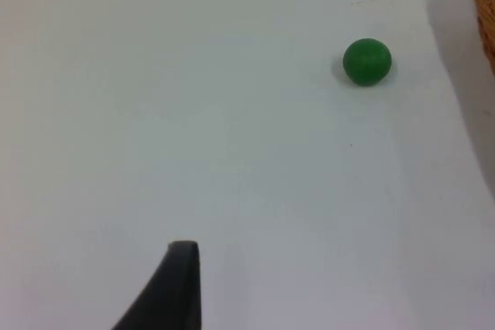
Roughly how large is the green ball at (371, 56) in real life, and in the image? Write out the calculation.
Actual size: about 4.2 cm
Opposite edges: (350, 78), (383, 44)
Size in the image = sqrt((383 - 350)^2 + (78 - 44)^2) = 47 px
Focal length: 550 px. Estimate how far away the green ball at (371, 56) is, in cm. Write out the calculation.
Depth = focal length * actual size / size in the image = 550 * 4.2 / 47 = 49.1 cm
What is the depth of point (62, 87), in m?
0.553
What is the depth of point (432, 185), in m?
0.452
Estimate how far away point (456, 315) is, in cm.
38.3
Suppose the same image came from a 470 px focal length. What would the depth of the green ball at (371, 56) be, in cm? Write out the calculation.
Depth = focal length * actual size / size in the image = 470 * 4.2 / 47 = 42.0 cm
